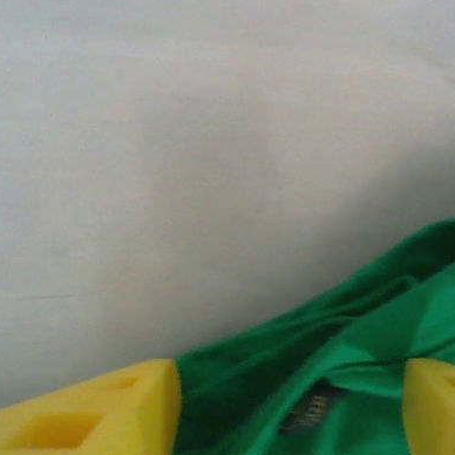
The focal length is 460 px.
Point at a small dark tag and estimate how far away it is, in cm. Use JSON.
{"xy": [309, 413], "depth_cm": 10.1}
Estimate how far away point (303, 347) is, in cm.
10.7
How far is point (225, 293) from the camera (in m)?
0.116
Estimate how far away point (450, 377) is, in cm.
8.1
